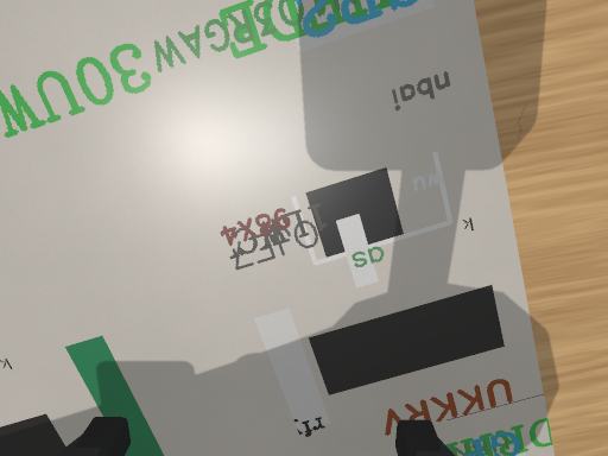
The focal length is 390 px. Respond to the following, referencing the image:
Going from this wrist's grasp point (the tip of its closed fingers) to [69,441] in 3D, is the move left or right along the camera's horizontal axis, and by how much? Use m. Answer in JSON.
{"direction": "left", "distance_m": 0.058}

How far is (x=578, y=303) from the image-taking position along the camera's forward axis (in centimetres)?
10.5

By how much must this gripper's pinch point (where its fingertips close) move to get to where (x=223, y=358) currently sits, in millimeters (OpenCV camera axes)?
(-12, -16, 9)

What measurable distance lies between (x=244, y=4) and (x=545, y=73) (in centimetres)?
6.9

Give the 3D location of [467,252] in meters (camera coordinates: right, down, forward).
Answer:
(0.042, 0.006, 0.101)

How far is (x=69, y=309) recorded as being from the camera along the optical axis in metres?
0.103

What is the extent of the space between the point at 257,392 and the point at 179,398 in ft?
0.072

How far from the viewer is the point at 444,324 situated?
0.106 metres

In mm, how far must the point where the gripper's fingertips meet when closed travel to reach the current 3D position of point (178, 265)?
47

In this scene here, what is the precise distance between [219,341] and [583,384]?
103 mm

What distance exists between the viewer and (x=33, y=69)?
3.45 inches

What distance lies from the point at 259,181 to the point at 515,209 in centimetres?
6.4

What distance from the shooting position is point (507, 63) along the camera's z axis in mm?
89

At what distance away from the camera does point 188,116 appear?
9.1 cm

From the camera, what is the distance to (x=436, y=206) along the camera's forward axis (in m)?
0.097

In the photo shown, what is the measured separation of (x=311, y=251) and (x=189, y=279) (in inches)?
1.27

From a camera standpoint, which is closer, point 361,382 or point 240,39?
point 240,39

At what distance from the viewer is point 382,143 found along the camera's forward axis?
0.305 feet

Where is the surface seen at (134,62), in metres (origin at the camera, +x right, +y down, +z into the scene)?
(-0.037, -0.037, 0.087)

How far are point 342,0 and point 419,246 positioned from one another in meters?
0.059

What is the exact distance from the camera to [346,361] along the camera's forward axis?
109 mm

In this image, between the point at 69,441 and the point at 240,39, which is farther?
the point at 69,441

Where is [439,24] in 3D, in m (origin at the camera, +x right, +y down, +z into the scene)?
(0.030, -0.044, 0.086)
